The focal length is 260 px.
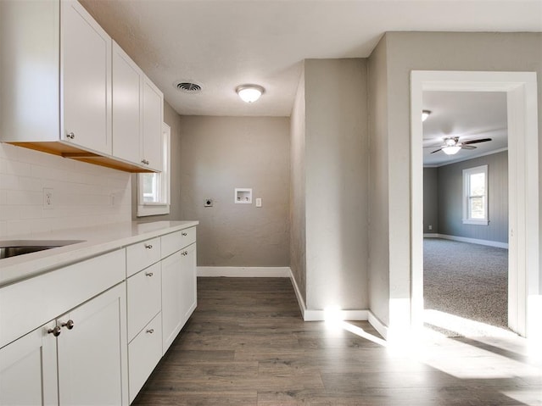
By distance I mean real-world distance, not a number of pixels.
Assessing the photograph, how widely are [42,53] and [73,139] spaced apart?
408 millimetres

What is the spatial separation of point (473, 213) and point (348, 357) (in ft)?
26.1

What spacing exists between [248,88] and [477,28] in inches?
80.4

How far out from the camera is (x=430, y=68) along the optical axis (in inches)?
78.8

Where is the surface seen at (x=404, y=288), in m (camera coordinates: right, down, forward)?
(1.02, 0.66, 1.97)

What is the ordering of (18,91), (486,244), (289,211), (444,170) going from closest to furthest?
(18,91)
(289,211)
(486,244)
(444,170)

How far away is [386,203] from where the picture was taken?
6.59 feet

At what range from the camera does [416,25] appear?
192 cm

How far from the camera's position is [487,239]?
7.05m

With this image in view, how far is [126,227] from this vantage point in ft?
5.82

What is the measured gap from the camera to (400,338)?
1958 millimetres

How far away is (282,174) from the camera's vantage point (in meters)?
3.89

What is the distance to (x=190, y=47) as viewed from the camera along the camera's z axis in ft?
7.25

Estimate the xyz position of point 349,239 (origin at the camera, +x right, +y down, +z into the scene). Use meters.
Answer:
(0.73, 0.34, 2.38)

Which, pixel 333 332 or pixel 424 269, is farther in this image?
pixel 424 269

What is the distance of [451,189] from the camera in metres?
8.26

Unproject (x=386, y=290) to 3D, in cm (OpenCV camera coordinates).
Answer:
(91, 69, 203)

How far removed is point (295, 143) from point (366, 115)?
994 millimetres

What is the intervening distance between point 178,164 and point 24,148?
7.91 feet

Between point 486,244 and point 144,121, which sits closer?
point 144,121

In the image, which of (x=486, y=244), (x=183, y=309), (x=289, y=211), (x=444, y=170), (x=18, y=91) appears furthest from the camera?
(x=444, y=170)

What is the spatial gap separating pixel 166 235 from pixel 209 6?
1600 mm

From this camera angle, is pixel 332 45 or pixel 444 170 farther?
pixel 444 170
